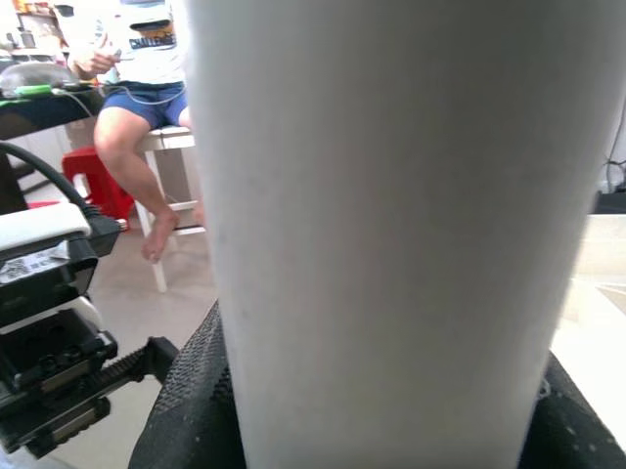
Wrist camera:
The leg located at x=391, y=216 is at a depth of 4.6 cm.
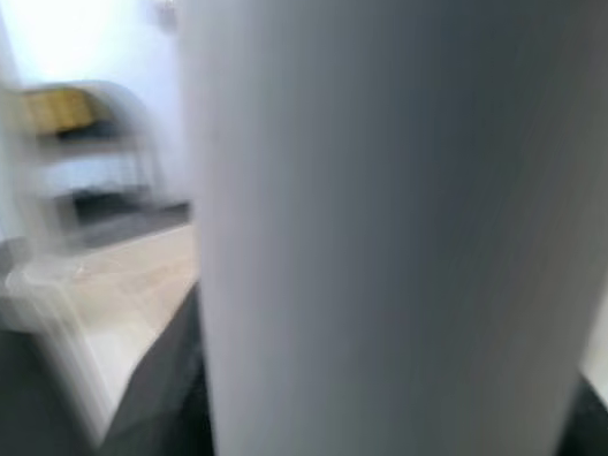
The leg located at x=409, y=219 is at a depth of 4.6 cm.
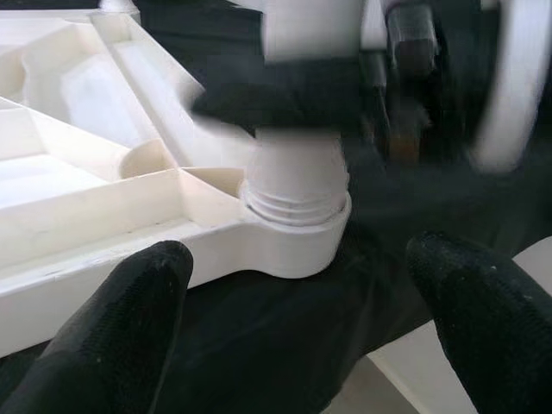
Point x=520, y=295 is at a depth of 6.5 cm.
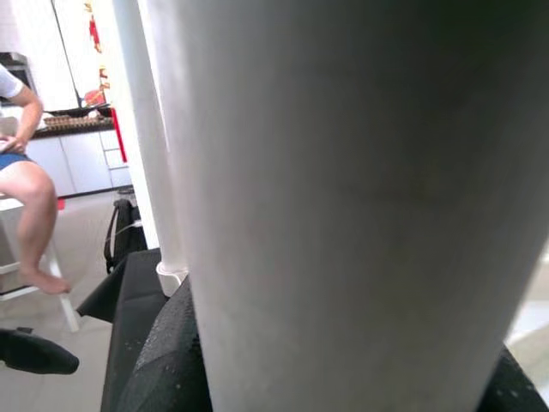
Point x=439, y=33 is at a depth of 3.4 cm.
